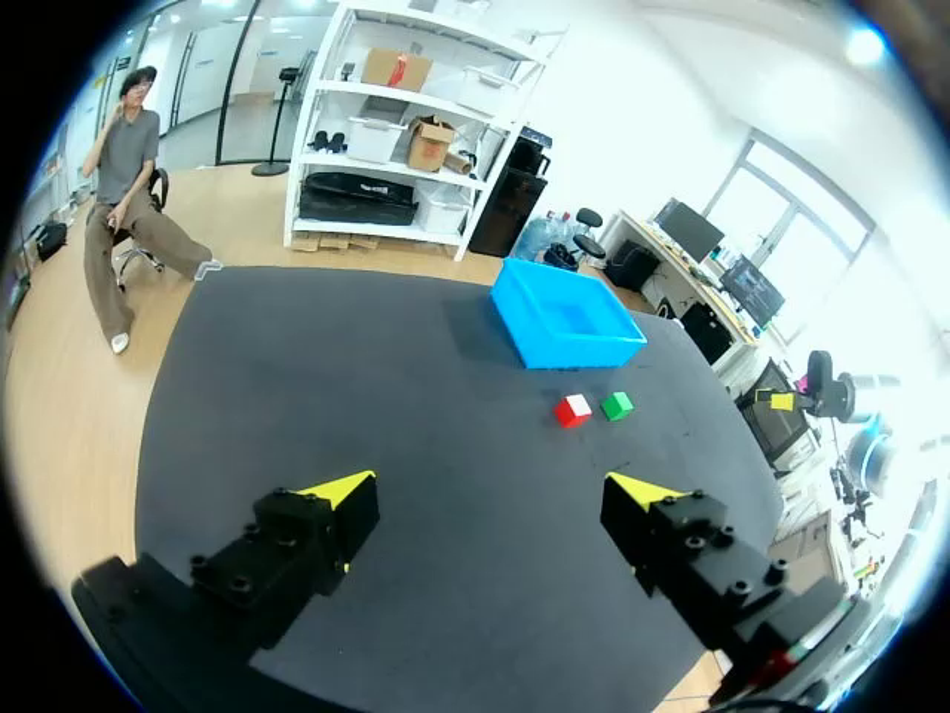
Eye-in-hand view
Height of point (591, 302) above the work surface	36 mm
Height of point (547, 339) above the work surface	57 mm
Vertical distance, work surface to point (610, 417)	0 mm
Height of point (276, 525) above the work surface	167 mm
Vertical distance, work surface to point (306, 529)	172 mm
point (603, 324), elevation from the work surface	26 mm
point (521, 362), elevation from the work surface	0 mm
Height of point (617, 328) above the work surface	46 mm
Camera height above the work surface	259 mm
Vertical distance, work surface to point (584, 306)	17 mm
